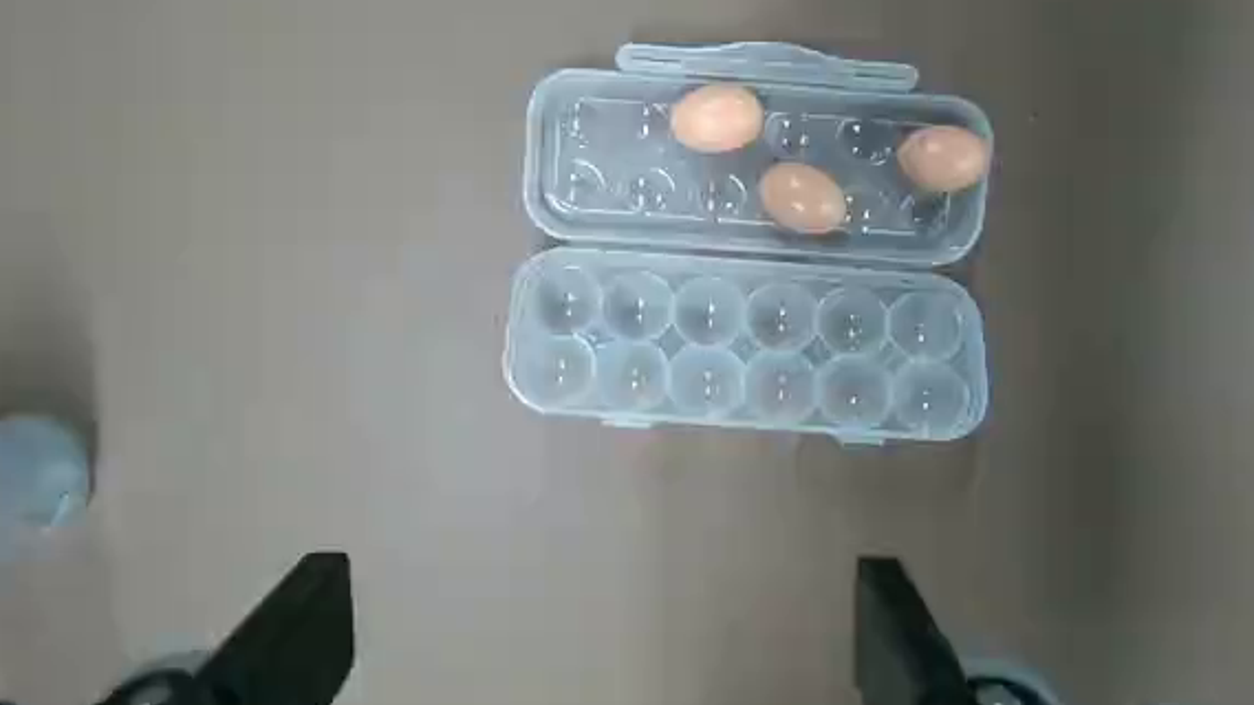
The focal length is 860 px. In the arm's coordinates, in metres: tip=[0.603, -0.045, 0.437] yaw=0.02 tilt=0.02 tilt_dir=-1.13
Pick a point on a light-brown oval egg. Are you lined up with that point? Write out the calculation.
Light-brown oval egg: pixel (805, 201)
Spot straight below the gripper: (648, 278)
Offset right in the image ≈ 0.100 m
Offset up in the image ≈ 0.053 m
Image right, in the arm's axes = (cos(yaw), sin(yaw)) = (cos(0.02), sin(0.02)) = (1.000, 0.020)
Image up, in the arm's axes = (-sin(yaw), cos(yaw)) = (-0.020, 1.000)
Move = offset right × image right + offset up × image up = 0.100 × (1.000, 0.020) + 0.053 × (-0.020, 1.000) = (0.099, 0.055) m
Target = tip + move = (0.603, -0.045) + (0.099, 0.055) = (0.702, 0.010) m
Length of the move = √(0.099² + 0.055²) = 0.113 m
Lined up (within 0.02 m)? 0.113 ≥ 0.02, so no
